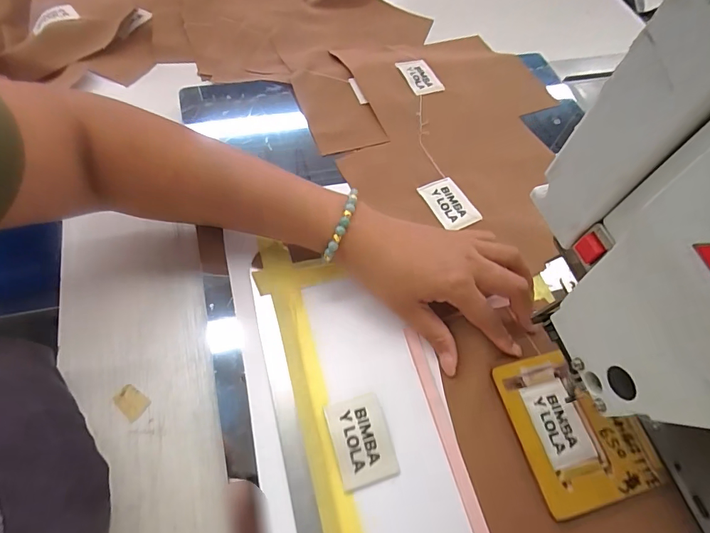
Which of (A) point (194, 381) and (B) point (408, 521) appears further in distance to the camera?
(A) point (194, 381)

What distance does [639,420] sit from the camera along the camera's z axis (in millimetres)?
304

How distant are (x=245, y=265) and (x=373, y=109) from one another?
0.235m

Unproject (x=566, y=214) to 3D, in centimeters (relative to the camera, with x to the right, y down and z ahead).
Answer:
(11.8, -2.9, 23.1)

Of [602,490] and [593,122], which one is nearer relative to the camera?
[593,122]

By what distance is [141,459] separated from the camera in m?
0.290

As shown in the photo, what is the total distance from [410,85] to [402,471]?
40.6 cm

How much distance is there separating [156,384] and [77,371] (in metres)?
0.058

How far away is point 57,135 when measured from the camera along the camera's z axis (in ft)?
0.893

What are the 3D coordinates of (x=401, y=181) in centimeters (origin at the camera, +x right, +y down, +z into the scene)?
(4.6, -8.5, 41.2)

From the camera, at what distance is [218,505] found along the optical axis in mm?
288

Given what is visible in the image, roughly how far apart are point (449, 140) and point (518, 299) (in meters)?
0.209

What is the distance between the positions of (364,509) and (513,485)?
0.341 feet

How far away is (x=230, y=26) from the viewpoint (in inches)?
20.54

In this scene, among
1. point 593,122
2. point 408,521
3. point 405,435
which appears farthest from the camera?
point 405,435

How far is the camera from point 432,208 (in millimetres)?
400

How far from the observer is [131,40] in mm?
492

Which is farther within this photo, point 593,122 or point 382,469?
point 382,469

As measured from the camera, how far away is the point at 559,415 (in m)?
0.311

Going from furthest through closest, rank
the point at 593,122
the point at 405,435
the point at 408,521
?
the point at 405,435 > the point at 408,521 > the point at 593,122

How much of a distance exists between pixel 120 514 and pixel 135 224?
233mm

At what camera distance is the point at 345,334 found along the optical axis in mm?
330

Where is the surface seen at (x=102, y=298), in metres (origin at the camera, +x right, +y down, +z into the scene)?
(-0.211, 0.027, 0.346)
